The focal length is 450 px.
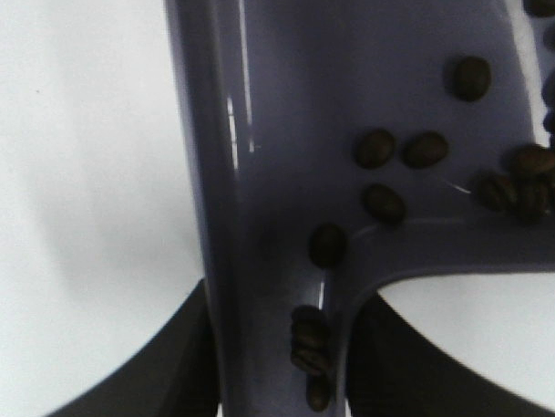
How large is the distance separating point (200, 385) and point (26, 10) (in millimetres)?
102

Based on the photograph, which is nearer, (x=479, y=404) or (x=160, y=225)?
(x=479, y=404)

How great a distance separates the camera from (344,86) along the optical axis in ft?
0.37

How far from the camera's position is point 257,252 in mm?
129

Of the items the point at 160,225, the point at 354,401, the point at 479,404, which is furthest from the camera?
the point at 160,225

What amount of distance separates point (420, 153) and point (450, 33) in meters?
0.03

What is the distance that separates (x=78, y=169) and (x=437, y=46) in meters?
0.10

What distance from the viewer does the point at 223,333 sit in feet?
0.43

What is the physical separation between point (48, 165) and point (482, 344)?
0.14 meters

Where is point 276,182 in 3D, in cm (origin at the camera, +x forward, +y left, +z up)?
(12.3, 0.0, 0.7)

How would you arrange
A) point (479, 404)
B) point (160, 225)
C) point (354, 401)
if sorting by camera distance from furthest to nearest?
point (160, 225), point (354, 401), point (479, 404)

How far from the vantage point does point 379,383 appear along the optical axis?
0.293 ft

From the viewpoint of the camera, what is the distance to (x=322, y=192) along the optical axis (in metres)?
0.12

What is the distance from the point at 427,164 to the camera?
116 mm

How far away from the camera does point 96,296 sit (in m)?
0.15

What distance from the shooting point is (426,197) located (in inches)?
4.78

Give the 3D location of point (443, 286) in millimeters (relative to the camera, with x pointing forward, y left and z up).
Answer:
(131, -48, -22)

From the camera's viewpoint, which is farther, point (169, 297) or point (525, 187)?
point (169, 297)

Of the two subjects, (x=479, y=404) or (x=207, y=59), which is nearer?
(x=479, y=404)

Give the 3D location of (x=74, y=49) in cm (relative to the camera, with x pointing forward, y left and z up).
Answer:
(11.7, 5.3, 4.2)

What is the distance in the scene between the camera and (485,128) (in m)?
0.11

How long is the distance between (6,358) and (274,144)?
4.99 inches

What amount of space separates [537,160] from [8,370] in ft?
0.60
